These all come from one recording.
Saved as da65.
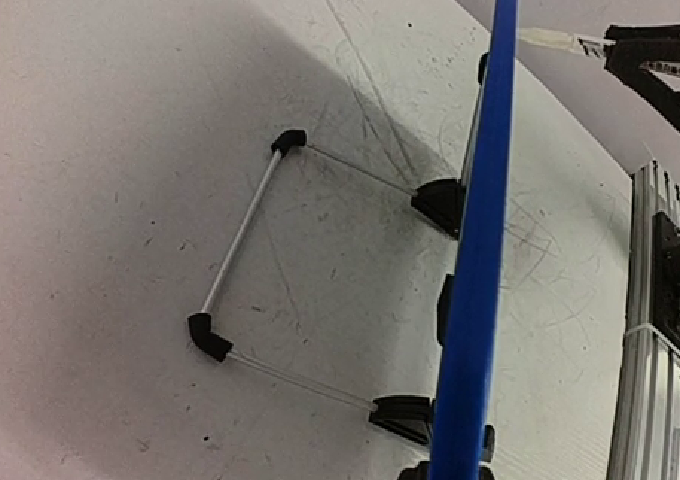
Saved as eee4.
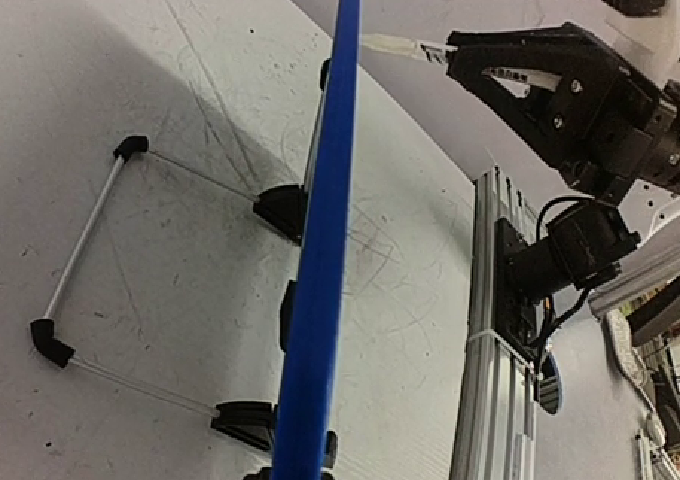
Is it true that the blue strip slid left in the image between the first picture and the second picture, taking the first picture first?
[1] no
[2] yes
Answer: 2
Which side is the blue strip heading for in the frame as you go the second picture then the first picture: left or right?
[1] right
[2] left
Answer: 1
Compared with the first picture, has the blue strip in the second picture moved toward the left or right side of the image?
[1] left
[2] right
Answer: 1
